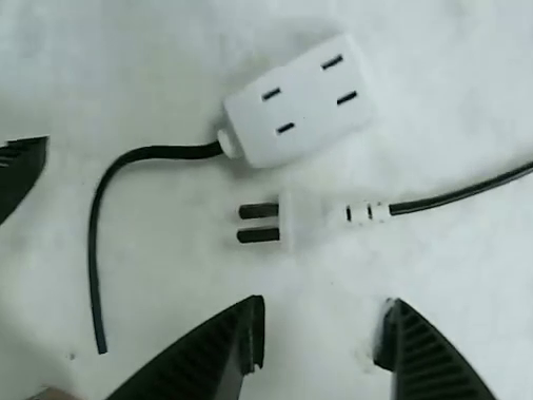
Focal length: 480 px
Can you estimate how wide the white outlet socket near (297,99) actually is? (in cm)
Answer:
I'd estimate 3.2 centimetres.
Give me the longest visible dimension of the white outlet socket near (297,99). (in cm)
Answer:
It's 5.0 centimetres long.
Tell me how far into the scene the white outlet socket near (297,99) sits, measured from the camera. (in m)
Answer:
The depth is 0.167 metres.
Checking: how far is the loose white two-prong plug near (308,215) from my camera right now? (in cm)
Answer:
Estimated at 18.4 centimetres.
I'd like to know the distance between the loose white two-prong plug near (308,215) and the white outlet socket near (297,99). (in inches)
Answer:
Around 1.7 inches.
